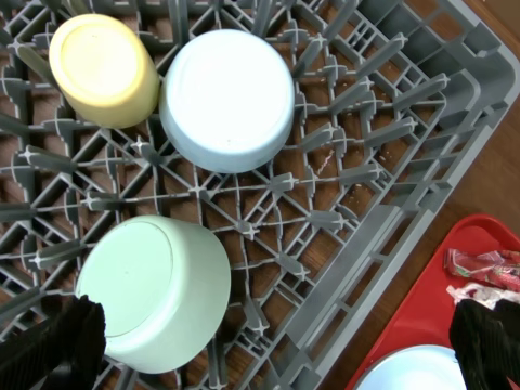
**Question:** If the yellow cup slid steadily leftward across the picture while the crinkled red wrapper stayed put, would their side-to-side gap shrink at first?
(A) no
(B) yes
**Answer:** A

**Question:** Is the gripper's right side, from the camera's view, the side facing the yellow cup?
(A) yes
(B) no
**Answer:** B

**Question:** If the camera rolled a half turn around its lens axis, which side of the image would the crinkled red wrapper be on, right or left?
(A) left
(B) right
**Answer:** A

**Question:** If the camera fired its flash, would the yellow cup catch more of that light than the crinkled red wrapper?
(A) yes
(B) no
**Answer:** A

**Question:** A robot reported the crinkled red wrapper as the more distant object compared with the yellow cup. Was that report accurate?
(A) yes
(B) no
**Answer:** A

